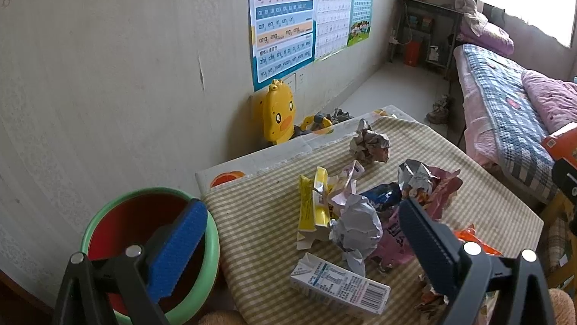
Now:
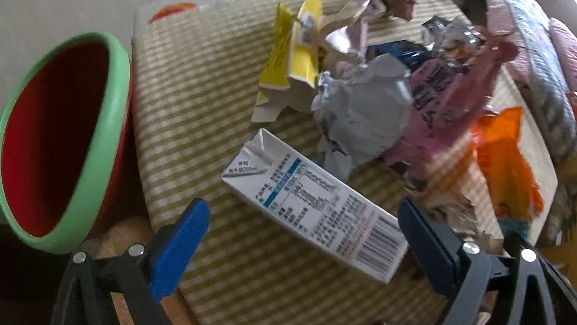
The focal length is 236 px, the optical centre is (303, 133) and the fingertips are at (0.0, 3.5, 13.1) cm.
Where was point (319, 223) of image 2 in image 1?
[339, 289]
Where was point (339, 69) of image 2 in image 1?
[341, 215]
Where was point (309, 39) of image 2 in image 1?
[322, 200]
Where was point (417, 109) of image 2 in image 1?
[392, 235]
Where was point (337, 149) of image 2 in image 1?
[350, 250]
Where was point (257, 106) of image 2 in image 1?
[298, 241]
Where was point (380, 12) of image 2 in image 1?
[362, 171]
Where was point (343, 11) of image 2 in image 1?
[339, 180]
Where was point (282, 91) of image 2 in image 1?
[312, 232]
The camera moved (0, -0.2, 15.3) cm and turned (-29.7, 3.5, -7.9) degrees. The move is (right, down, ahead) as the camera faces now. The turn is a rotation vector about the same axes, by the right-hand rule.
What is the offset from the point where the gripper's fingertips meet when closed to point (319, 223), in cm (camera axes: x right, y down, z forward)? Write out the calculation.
In image 1: (339, 289)
Lens distortion: too large to triangulate
Depth ≈ 11.4 cm
Right of the camera ≈ 0.8 cm
Down from the camera ≈ 4.6 cm
Offset = (right, down, depth) − fingertips = (0.8, 4.6, 11.4) − (0.0, 3.5, 13.1) = (0.8, 1.1, -1.7) cm
Would the fingertips close on that exact spot? yes
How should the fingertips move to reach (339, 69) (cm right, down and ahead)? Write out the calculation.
In image 1: (341, 215)
Lens distortion: too large to triangulate
Depth ≈ 17.0 cm
Right of the camera = (x − centre x) × depth / focal length = (339 − 303) × 17.0 / 236 = 2.6 cm
Down from the camera = (y − centre y) × depth / focal length = (69 − 133) × 17.0 / 236 = -4.6 cm
Offset = (right, down, depth) − fingertips = (2.6, -4.6, 17.0) − (0.0, 3.5, 13.1) = (2.6, -8.1, 3.9) cm
Would the fingertips close on that exact spot? no
